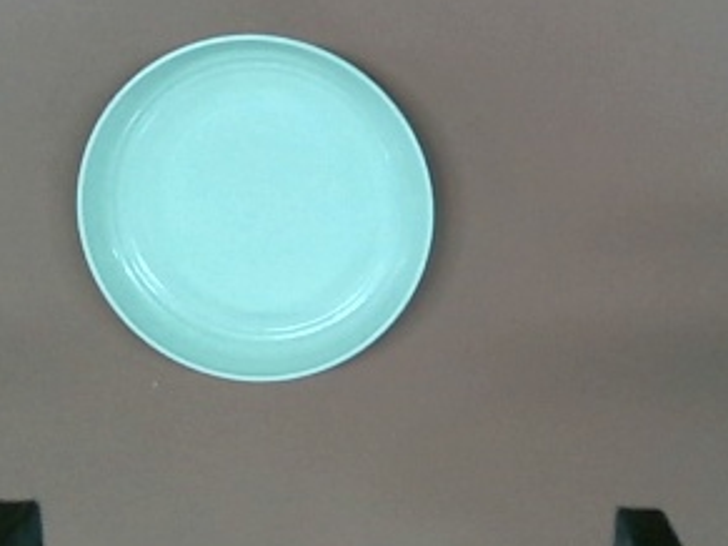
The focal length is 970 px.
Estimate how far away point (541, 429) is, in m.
0.592
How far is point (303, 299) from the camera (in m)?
0.569
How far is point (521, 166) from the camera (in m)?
0.560
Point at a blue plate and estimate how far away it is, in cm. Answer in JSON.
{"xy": [253, 179], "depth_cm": 55.5}
